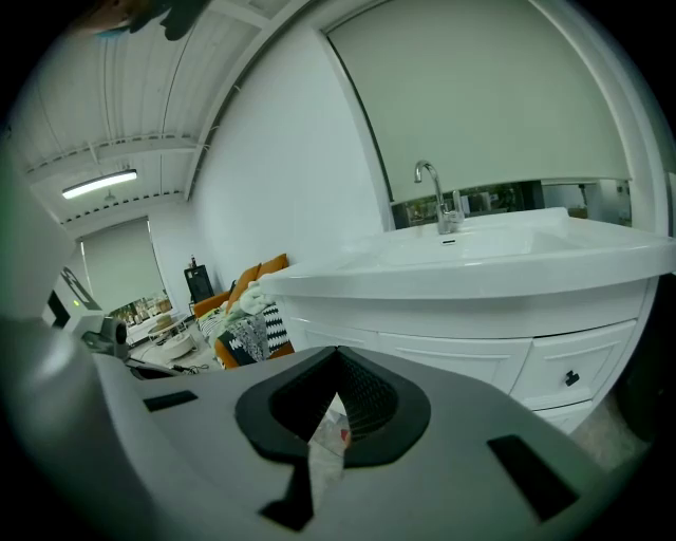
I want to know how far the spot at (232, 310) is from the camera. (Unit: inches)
32 in

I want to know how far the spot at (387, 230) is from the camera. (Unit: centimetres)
74 cm

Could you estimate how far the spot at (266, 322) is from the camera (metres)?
0.78 m

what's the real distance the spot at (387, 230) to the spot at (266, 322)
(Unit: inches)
31 in

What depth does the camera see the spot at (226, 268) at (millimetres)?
2142 mm

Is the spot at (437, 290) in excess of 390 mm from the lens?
no

